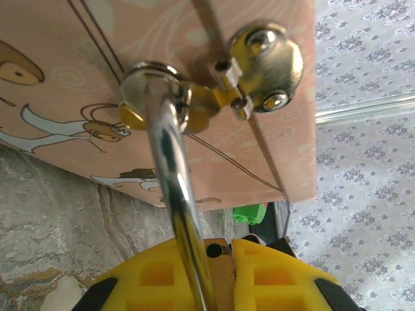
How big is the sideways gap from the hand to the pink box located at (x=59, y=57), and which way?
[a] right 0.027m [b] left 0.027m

[b] left 0.027m

